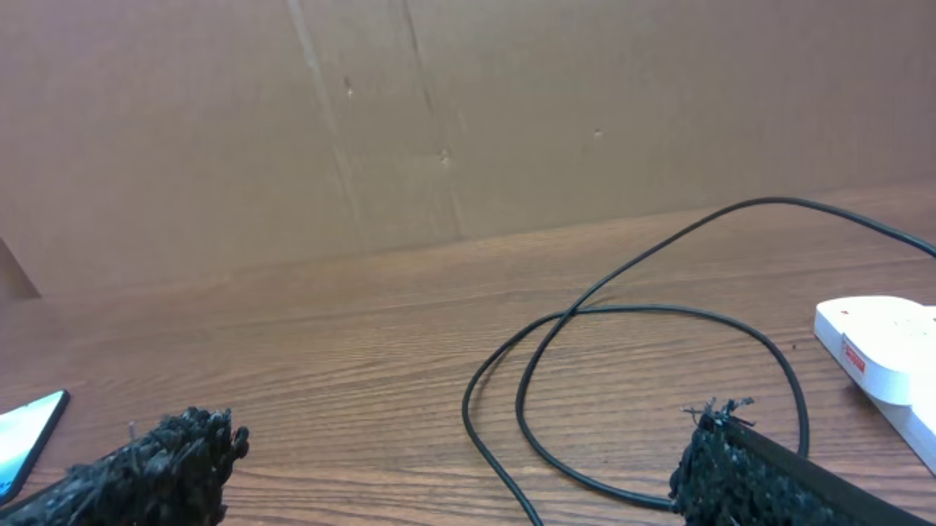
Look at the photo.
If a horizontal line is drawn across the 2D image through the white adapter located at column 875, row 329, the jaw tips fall below it.
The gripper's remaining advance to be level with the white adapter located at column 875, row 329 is 173 mm.
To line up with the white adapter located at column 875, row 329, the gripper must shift right.
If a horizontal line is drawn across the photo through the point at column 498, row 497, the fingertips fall above it.
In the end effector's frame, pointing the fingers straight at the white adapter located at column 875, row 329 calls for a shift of 249 mm right and 86 mm down.
